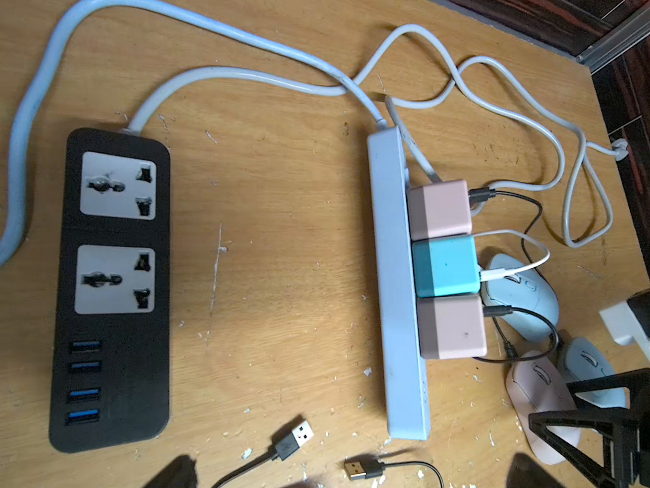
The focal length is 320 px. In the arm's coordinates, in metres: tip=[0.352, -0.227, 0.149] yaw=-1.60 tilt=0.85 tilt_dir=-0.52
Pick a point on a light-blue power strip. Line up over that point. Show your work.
Light-blue power strip: at (405, 364)
Going straight down, the gripper lands at: (247, 420)
Gap right in the image: about 0.094 m
Gap up in the image: about 0.034 m
Image right, in the arm's axes = (cos(yaw), sin(yaw)) = (cos(-1.60), sin(-1.60)) = (-0.029, -1.000)
Image up, in the arm's axes = (-sin(yaw), cos(yaw)) = (1.000, -0.029)
Move = gap right * image right + gap up * image up = 0.094 * (-0.029, -1.000) + 0.034 * (1.000, -0.029) = (0.031, -0.095) m
Target = tip + move = (0.352, -0.227) + (0.031, -0.095) = (0.383, -0.322) m
Distance to move = sqrt(0.031^2 + (-0.095)^2) = 0.100 m
Lined up to begin with (within 0.02 m)? 0.100 >= 0.02, so no
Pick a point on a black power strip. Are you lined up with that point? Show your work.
Black power strip: at (110, 349)
Going straight down, the gripper lands at: (247, 420)
Gap right in the image: about -0.076 m
Gap up in the image: about 0.038 m
Image right, in the arm's axes = (cos(yaw), sin(yaw)) = (cos(-1.60), sin(-1.60)) = (-0.029, -1.000)
Image up, in the arm's axes = (-sin(yaw), cos(yaw)) = (1.000, -0.029)
Move = gap right * image right + gap up * image up = -0.076 * (-0.029, -1.000) + 0.038 * (1.000, -0.029) = (0.040, 0.075) m
Target = tip + move = (0.352, -0.227) + (0.040, 0.075) = (0.392, -0.152) m
Distance to move = sqrt(0.040^2 + 0.075^2) = 0.085 m
Lined up (within 0.02 m)? 0.085 >= 0.02, so no
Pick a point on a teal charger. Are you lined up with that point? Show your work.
Teal charger: at (445, 266)
Going straight down, the gripper lands at: (247, 420)
Gap right in the image: about 0.117 m
Gap up in the image: about 0.098 m
Image right, in the arm's axes = (cos(yaw), sin(yaw)) = (cos(-1.60), sin(-1.60)) = (-0.029, -1.000)
Image up, in the arm's axes = (-sin(yaw), cos(yaw)) = (1.000, -0.029)
Move = gap right * image right + gap up * image up = 0.117 * (-0.029, -1.000) + 0.098 * (1.000, -0.029) = (0.095, -0.120) m
Target = tip + move = (0.352, -0.227) + (0.095, -0.120) = (0.447, -0.347) m
Distance to move = sqrt(0.095^2 + (-0.120)^2) = 0.153 m
Lined up (within 0.02 m)? 0.153 >= 0.02, so no
